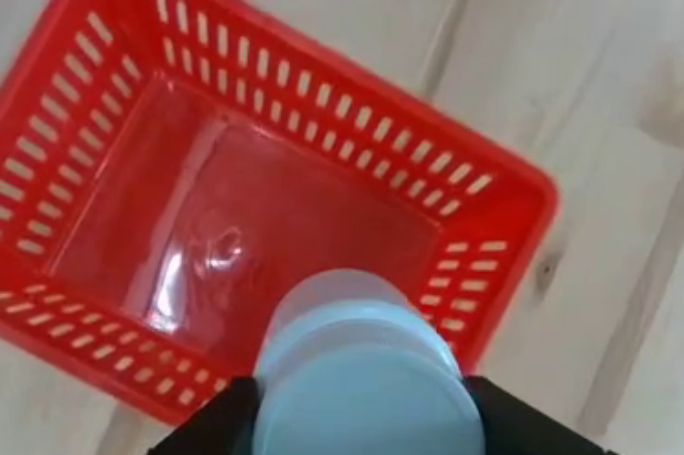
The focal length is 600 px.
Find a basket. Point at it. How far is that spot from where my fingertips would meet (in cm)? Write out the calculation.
Where the fingertips would meet: pixel (374, 414), depth ≈ 10.9 cm
Basket: pixel (198, 166), depth ≈ 21.7 cm
Forward = object depth − fingertip depth = 21.7 − 10.9 = 10.8 cm
Right of the fingertips ≈ -5.3 cm
Down from the fingertips ≈ -7.2 cm
Total distance = √(forward² + right² + down²) = √(10.8² + (-5.3)² + (-7.2)²) = 14.0 cm
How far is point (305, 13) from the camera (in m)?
0.224
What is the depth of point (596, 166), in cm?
23.3
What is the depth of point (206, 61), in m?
0.194
